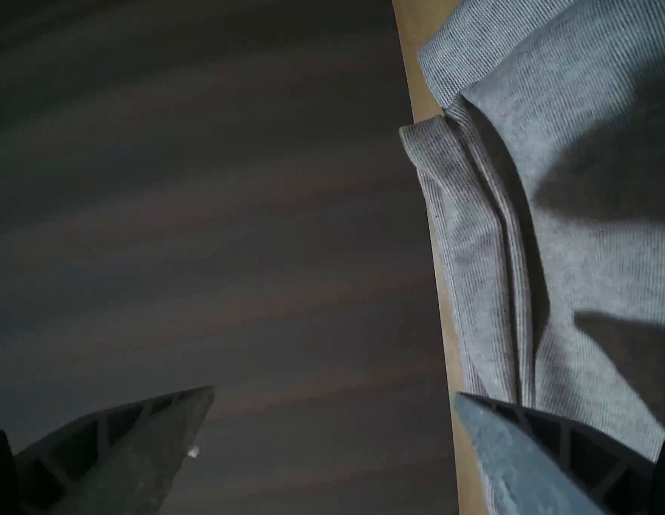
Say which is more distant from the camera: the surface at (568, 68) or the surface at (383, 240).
The surface at (383, 240).
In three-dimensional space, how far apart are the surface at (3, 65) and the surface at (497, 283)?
39.6 inches.
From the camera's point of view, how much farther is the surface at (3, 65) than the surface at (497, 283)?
19.8 inches.
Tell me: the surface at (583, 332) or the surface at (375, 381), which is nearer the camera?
The surface at (583, 332).
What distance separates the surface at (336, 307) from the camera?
30.9 inches.
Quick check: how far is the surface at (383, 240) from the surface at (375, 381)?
12.8 inches.
